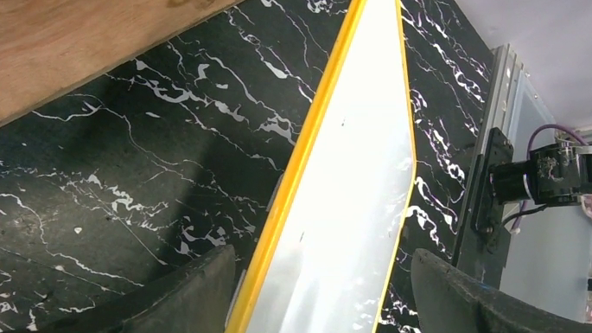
Q1. How far is the board located at <44, 42> displaced sideways from the gripper fingers? A rough figure will do. Don't use digits.
A1. left by eighteen centimetres

Q2. Going 40 centimetres along the direction the fingers point: short of the board located at <44, 42> still? Write 1 for yes and 0 for no.
A2. 0

